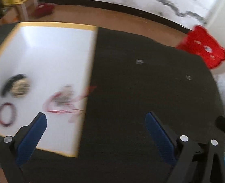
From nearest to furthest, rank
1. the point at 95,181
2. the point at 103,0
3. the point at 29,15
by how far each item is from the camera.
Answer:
1. the point at 95,181
2. the point at 29,15
3. the point at 103,0

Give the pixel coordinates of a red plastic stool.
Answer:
(202, 46)

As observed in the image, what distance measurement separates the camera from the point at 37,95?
284mm

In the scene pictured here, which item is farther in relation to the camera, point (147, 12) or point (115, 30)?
point (147, 12)

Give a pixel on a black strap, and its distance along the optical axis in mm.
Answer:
(7, 84), 248 mm

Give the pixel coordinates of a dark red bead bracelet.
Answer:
[6,114]

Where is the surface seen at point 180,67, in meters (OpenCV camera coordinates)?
(0.290, -0.091, 0.465)

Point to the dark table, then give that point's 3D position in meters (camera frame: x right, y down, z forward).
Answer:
(144, 88), at (0.101, -0.008, 0.376)

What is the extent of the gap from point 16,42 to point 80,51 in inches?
8.35

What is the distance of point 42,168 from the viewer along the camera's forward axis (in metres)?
0.214

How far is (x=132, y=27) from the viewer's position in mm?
1275

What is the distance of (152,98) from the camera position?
36.6 cm

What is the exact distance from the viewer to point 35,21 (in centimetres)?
102.4

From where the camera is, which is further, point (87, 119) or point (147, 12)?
point (147, 12)

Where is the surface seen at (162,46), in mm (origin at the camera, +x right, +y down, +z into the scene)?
(234, -196, 503)

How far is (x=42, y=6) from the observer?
1025mm

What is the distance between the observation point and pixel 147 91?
0.372 m

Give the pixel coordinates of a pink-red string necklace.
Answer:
[64, 100]

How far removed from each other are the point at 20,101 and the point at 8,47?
6.06 inches

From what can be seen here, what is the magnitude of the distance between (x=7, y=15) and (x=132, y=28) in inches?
51.78

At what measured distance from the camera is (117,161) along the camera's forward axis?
0.266 metres

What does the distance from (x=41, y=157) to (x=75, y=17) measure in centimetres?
137.7
